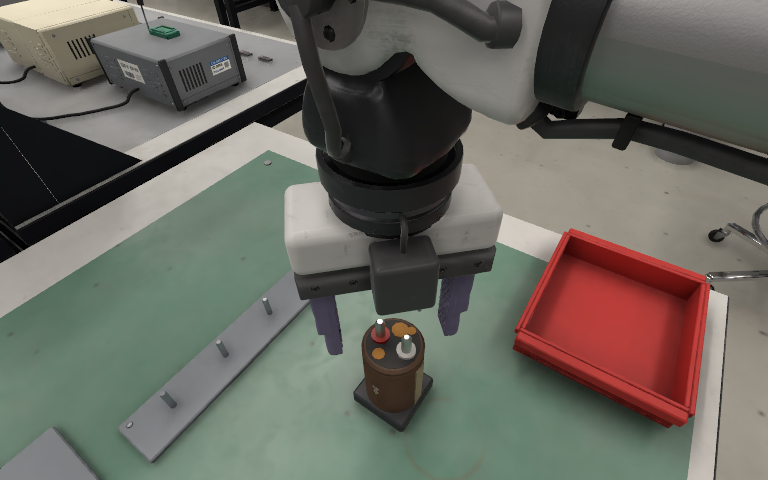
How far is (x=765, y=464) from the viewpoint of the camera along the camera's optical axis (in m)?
1.071

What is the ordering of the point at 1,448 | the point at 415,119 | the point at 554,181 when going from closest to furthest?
the point at 415,119 < the point at 1,448 < the point at 554,181

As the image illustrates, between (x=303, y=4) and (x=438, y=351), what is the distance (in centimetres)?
34.6

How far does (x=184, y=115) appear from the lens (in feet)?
2.539

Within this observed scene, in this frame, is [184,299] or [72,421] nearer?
[72,421]

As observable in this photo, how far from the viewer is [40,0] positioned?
95.4cm

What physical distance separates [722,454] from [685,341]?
107.0 centimetres

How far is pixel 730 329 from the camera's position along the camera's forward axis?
1369 millimetres

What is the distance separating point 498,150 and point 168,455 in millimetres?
2147

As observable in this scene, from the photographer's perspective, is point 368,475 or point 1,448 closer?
point 368,475

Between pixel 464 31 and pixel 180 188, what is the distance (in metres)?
0.605

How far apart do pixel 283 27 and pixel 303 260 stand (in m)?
4.275

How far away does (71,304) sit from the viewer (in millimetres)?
451

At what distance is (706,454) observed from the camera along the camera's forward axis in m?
0.328

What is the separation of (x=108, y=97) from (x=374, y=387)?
2.879 feet

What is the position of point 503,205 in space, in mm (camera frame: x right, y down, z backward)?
(559, -161, -1866)

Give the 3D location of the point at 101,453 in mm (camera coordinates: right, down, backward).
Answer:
(-239, 181, -338)

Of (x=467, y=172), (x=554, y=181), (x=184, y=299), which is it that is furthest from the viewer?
(x=554, y=181)

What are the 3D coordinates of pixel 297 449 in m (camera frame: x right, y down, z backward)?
(-0.073, 0.177, -0.337)

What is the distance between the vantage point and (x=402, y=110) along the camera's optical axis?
145mm

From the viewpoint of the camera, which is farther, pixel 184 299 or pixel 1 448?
pixel 184 299

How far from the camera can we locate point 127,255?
1.657 ft

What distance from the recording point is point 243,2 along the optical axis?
12.782 ft
